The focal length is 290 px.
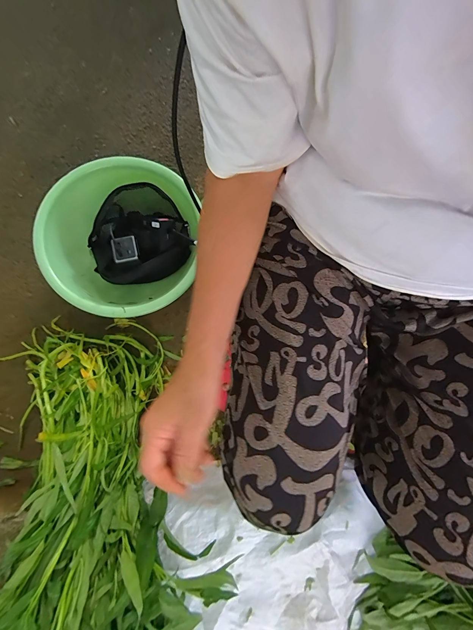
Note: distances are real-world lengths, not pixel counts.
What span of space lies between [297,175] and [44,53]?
1074mm

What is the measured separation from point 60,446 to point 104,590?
0.23 m

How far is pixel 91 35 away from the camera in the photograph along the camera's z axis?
878mm

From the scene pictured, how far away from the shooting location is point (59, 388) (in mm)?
582

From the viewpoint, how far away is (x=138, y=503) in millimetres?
516

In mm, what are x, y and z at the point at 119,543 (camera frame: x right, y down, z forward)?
(-190, 369, 471)

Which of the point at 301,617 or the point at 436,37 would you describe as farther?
the point at 301,617

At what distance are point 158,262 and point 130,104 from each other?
0.53 metres

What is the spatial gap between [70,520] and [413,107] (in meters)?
0.67

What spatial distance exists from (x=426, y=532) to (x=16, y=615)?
20.58 inches

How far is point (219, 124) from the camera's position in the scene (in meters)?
0.26

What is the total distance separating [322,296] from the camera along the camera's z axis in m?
0.32

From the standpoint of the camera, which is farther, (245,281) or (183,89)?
(183,89)

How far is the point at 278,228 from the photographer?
341 mm

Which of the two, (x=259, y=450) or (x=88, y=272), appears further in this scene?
(x=88, y=272)

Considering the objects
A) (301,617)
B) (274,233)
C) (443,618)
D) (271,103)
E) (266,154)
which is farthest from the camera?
(301,617)

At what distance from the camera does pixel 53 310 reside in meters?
0.71

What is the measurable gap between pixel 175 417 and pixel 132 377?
1.404ft

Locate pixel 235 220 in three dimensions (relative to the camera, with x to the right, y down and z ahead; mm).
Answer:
(-1, -99, 304)

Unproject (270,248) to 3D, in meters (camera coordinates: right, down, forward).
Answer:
(0.039, -0.078, 0.341)

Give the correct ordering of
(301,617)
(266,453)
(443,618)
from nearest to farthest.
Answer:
(266,453) < (443,618) < (301,617)

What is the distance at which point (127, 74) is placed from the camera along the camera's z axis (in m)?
0.86

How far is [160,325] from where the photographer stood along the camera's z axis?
0.72 metres
